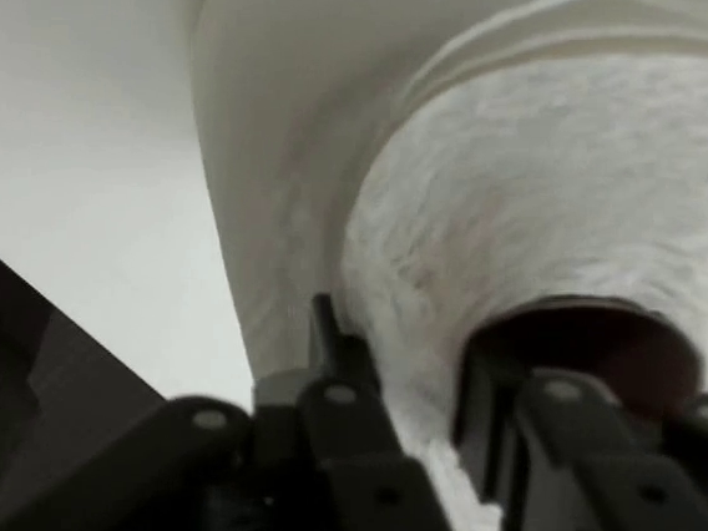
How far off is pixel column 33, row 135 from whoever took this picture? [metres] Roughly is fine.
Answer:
Approx. 0.42 m
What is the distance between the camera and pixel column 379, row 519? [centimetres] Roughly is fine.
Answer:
Approx. 9 cm
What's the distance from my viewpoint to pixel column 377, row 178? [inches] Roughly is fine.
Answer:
Approx. 5 in
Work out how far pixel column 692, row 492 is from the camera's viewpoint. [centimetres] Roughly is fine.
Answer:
Approx. 10 cm
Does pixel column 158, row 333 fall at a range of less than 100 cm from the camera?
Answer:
Yes
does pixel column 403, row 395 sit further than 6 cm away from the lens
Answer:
Yes
